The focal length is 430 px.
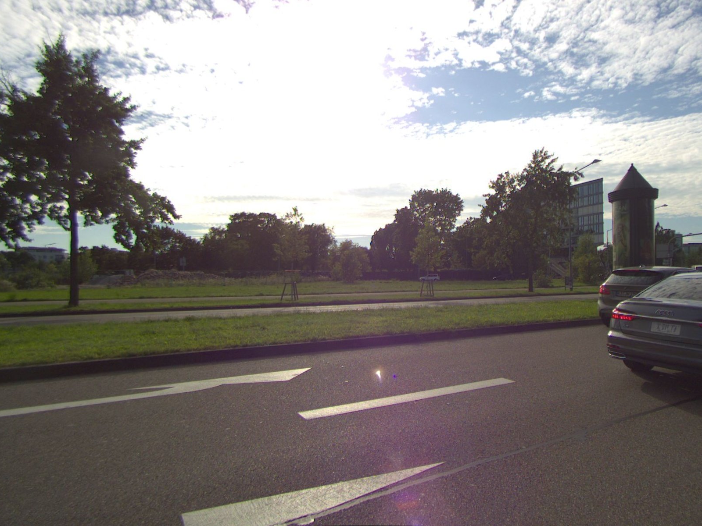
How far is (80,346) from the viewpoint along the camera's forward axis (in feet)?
21.9

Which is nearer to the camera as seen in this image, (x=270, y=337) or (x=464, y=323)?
(x=270, y=337)

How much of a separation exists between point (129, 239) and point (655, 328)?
2112 centimetres

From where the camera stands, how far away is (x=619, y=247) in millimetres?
16512

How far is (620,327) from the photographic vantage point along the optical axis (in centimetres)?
523

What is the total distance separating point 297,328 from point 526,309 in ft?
22.9

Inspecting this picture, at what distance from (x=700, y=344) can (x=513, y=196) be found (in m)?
27.9

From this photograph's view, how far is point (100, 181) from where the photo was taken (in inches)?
687

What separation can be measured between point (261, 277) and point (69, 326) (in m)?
58.9

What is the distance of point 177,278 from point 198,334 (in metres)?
55.0

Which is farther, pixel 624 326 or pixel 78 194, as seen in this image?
pixel 78 194

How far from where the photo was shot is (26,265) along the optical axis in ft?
170

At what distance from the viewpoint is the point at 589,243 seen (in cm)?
5763

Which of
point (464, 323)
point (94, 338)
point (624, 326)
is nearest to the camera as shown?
point (624, 326)

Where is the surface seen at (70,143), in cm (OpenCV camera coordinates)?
(-1080, -441, 1724)

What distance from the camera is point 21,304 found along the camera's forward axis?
19805 millimetres

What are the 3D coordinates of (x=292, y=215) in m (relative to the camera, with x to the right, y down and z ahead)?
(-3.16, -2.52, 23.79)

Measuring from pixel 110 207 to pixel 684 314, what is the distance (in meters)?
20.0

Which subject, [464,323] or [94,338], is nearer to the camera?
[94,338]

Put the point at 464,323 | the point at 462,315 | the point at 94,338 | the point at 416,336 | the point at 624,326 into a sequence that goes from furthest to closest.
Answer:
the point at 462,315 > the point at 464,323 > the point at 416,336 > the point at 94,338 > the point at 624,326

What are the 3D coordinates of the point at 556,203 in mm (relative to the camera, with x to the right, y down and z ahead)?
(15614, -4346, 32116)

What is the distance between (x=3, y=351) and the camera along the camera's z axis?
6.29 meters

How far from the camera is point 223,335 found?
7759mm
